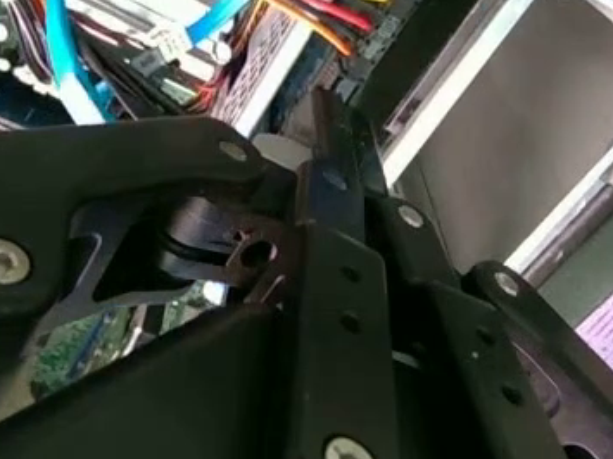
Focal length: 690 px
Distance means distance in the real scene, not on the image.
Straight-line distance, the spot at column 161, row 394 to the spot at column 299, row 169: 5.9 centimetres.
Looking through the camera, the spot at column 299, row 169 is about 12.2 centimetres away.
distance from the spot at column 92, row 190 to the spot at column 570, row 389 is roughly 7.7 centimetres
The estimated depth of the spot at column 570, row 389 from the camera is 10.7 centimetres.
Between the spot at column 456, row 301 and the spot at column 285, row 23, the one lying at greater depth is the spot at column 285, row 23.
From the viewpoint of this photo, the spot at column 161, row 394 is 7.2 centimetres away.
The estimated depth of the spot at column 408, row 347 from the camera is 10.3 centimetres.
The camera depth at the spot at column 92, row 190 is 8.7 centimetres.
